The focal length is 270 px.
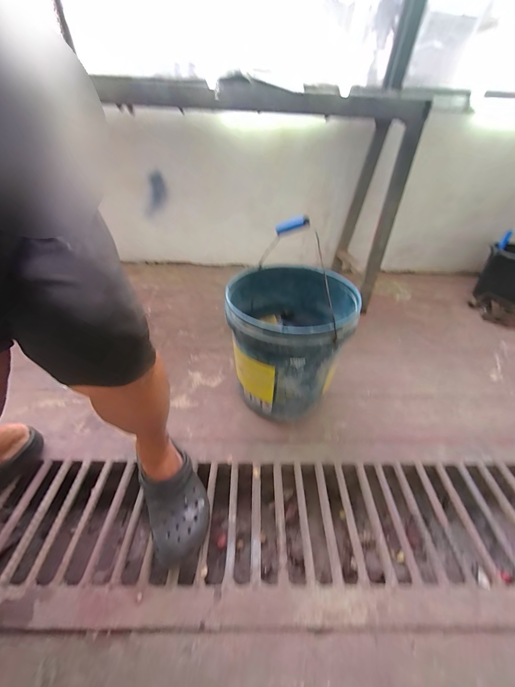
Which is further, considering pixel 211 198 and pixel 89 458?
pixel 211 198

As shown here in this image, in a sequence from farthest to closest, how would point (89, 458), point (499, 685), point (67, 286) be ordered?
point (89, 458), point (499, 685), point (67, 286)

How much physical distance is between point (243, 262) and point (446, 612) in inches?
54.57

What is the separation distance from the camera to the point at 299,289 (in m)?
0.76

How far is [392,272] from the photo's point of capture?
161.4 cm

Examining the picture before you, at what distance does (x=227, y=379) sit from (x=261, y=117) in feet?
3.34

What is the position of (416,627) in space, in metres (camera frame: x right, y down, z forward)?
(0.263, 0.469, 0.449)

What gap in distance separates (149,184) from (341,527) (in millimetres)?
1510

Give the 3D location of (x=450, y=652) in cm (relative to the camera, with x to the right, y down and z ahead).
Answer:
(30.5, 49.0, 43.0)

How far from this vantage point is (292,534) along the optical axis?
637mm

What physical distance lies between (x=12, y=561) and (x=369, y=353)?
101.7cm

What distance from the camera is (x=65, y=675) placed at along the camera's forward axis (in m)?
0.40

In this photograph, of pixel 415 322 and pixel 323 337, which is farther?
pixel 415 322

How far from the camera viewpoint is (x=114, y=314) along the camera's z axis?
0.794ft

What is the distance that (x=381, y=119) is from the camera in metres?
1.00

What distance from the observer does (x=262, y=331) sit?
52.6 centimetres

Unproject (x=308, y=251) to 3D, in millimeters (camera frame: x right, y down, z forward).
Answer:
(283, -510, 1504)

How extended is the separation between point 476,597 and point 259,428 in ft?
1.63

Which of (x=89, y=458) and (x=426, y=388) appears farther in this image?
(x=426, y=388)

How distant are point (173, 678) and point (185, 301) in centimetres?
107.4

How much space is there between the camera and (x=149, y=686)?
394 millimetres

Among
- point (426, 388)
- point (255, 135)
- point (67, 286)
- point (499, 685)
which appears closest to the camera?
point (67, 286)

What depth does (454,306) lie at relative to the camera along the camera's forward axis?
1.31m
